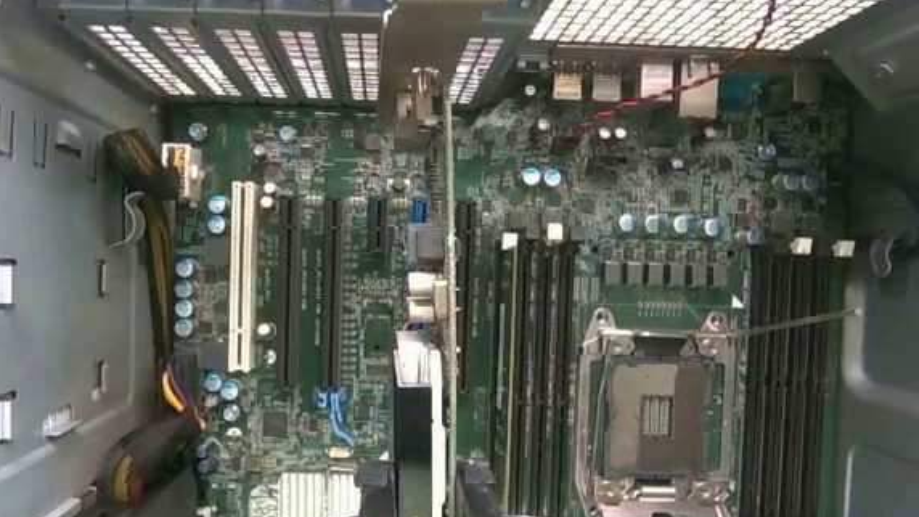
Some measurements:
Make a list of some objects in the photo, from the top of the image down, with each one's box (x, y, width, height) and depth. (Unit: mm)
- black cable bundle: [103, 128, 75, 230]; 224 mm
- black cable bundle: [95, 411, 106, 93]; 230 mm

